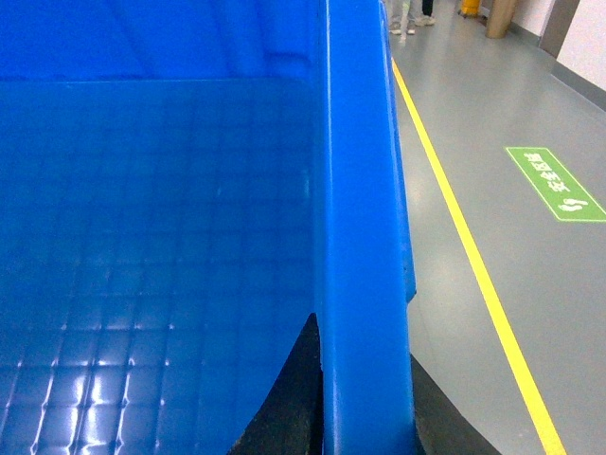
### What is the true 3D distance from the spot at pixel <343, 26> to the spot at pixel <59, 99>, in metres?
About 0.276 m.

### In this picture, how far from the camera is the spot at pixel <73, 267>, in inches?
About 9.5 in.

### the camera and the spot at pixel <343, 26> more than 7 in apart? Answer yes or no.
No.

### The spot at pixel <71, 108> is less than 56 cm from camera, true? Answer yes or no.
Yes.

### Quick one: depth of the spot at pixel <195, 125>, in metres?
About 0.274 m.

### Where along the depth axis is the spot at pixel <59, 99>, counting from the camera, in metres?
About 0.282 m.

